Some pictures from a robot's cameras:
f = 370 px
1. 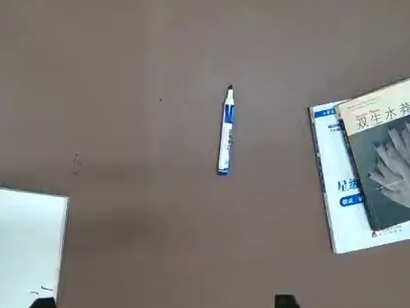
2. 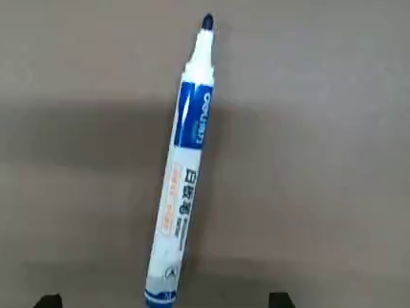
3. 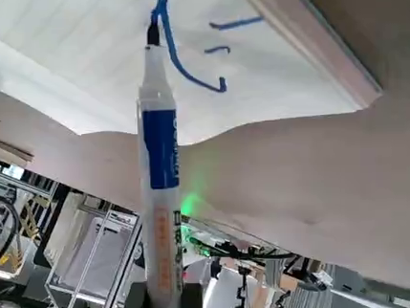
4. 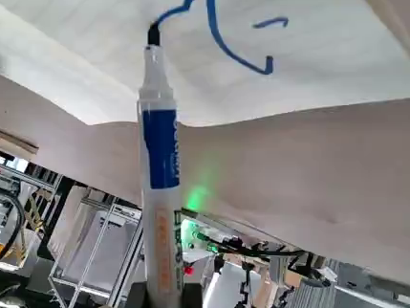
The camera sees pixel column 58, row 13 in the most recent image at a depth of 14.7cm.
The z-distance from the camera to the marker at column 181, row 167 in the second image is 16.5cm.
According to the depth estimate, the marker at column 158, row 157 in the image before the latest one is 12.3cm from the camera.
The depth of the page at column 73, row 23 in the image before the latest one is 14.4cm.
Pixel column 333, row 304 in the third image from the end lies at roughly 17.9cm from the camera.
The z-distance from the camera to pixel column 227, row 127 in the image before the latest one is 19.3cm.
